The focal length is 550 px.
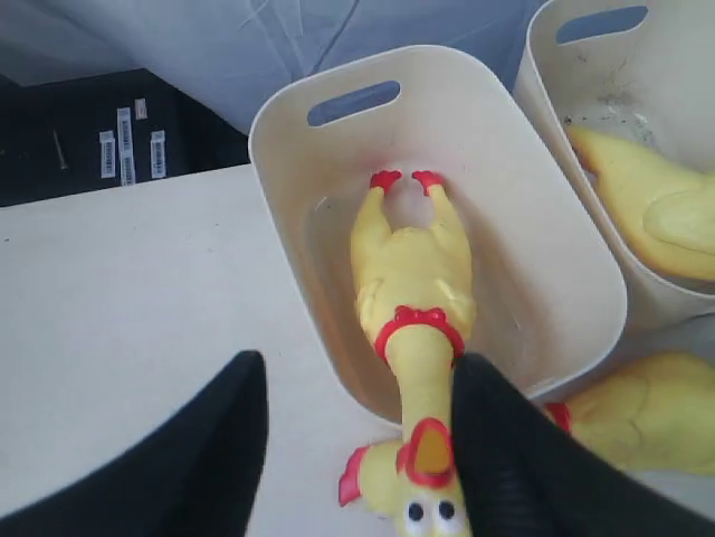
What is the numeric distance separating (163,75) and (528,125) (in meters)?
0.47

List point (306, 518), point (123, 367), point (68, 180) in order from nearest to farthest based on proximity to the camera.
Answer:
point (306, 518) < point (123, 367) < point (68, 180)

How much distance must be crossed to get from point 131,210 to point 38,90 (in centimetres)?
42.4

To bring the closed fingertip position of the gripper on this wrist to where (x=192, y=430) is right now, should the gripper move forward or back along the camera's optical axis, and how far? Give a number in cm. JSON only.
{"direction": "back", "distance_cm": 3.5}

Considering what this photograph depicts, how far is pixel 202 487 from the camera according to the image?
84 millimetres

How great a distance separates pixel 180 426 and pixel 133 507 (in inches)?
0.85

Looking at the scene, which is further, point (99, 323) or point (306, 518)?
point (99, 323)

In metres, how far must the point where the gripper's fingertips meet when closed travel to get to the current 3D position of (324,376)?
0.33

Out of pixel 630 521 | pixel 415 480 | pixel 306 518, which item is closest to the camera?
pixel 630 521

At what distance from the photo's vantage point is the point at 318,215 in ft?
1.59

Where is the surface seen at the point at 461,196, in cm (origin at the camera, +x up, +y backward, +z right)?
(4.0, -46.6, 9.0)

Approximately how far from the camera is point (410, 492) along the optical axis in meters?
0.23

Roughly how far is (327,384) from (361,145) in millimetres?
197

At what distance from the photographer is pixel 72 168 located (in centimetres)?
74.5

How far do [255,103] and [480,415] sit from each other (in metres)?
0.64

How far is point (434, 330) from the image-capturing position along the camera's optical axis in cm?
31.3

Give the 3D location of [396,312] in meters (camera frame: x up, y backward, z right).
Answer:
(-0.040, -0.323, 0.024)

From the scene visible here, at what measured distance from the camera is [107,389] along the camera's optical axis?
17.27 inches

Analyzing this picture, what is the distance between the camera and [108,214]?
50.2cm

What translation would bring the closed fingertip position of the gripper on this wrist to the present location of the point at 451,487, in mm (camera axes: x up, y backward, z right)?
(-66, -104, 37)

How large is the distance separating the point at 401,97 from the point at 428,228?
11.4 cm

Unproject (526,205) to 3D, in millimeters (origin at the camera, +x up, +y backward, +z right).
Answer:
(27, -389, 120)

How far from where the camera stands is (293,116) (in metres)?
0.40

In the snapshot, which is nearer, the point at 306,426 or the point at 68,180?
the point at 306,426

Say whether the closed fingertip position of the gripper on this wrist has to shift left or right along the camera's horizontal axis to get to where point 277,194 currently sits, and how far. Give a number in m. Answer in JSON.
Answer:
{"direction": "left", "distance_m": 0.059}

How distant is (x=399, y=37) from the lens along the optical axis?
2.045 feet
